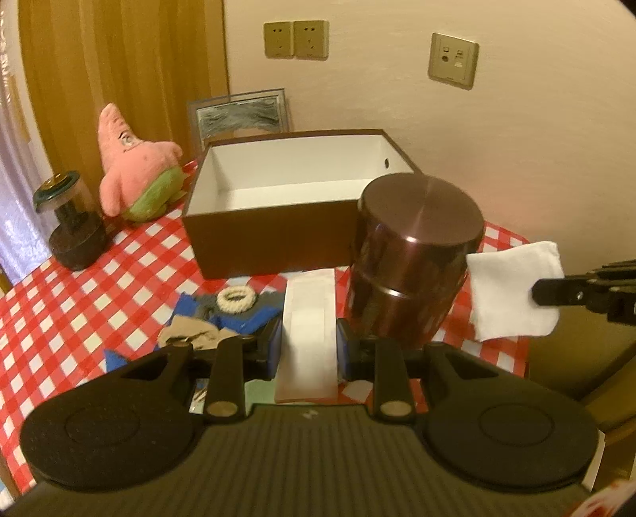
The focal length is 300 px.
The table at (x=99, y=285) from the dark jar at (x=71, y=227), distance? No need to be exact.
~12cm.
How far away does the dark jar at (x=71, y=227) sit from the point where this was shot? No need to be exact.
~40cm.
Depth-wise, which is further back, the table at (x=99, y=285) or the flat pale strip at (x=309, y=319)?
The table.
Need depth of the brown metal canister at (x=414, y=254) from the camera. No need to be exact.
~20cm.
